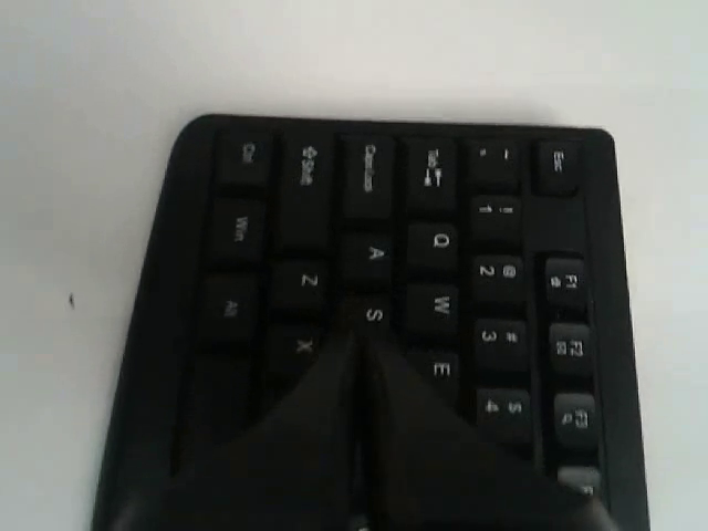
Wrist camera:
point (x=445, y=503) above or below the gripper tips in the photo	below
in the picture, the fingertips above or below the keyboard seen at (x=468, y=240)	below
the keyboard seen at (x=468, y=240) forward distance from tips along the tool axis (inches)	1.9
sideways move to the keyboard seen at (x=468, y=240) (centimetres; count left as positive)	-3.3
